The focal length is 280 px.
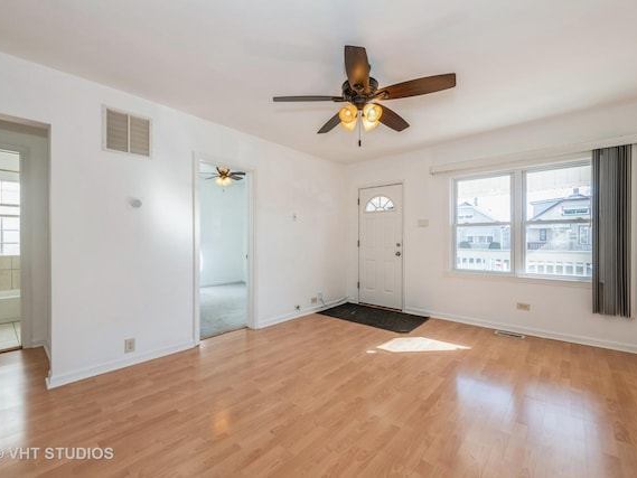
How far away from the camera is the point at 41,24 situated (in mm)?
1867

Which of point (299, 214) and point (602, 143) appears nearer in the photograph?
point (602, 143)

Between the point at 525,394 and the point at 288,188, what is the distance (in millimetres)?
3662

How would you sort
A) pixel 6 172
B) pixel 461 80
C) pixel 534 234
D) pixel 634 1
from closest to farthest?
pixel 634 1 → pixel 461 80 → pixel 534 234 → pixel 6 172

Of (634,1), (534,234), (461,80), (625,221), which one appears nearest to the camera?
(634,1)

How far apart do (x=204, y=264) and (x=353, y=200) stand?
4.28 m

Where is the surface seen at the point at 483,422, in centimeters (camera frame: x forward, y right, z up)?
(200, 114, -127)

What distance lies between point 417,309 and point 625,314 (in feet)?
7.61

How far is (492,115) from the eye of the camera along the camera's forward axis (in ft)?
11.2

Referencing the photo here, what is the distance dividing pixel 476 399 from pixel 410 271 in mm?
2599

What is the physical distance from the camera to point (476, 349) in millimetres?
3269

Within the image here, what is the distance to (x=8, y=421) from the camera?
1.91m

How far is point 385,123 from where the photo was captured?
111 inches

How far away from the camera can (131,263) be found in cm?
281

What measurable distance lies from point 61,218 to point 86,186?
0.35 metres

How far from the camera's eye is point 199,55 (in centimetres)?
221

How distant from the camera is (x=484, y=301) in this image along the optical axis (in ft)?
13.5

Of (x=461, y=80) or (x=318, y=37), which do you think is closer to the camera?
(x=318, y=37)

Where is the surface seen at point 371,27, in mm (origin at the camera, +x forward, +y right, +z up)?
(1934, 352, 1429)

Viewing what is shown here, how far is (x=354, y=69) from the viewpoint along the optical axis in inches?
76.8

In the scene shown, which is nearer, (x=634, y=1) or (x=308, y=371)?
(x=634, y=1)

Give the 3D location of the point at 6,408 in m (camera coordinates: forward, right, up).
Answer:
(2.06, -2.32, -1.25)

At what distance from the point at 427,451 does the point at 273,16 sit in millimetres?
2865
